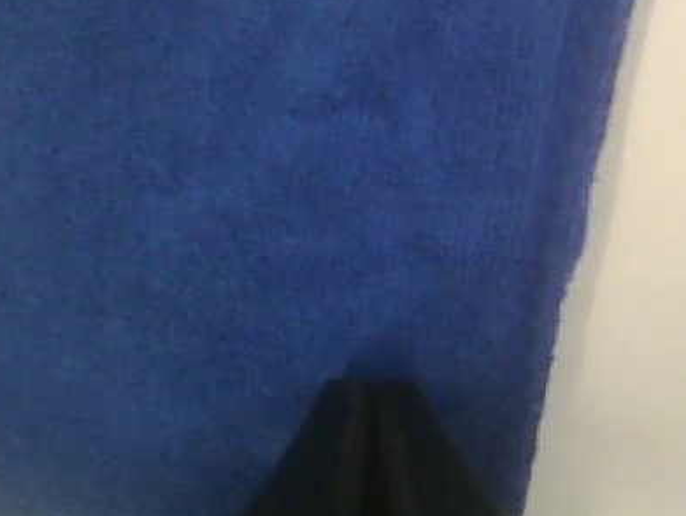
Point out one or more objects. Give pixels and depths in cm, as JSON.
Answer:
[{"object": "towel", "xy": [197, 99], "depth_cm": 13.3}]

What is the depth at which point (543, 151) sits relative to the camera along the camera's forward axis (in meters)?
0.12

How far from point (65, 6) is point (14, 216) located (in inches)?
1.40

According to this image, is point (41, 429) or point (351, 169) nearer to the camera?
point (351, 169)

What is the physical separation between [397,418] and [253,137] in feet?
0.17

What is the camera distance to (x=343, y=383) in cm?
11.6

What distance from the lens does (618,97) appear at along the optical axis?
0.375 ft

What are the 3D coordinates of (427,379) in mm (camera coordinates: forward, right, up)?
(128, 12, -18)

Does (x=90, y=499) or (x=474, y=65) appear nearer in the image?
(x=474, y=65)

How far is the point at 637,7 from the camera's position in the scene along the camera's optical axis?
111 millimetres

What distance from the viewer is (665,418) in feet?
0.41

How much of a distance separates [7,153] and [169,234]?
0.104 ft

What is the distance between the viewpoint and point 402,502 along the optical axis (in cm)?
8.6

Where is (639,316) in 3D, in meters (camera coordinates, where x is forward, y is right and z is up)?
(0.121, 0.042, -0.008)

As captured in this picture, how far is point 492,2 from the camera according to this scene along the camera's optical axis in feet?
0.38

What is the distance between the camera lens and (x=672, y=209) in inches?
4.56
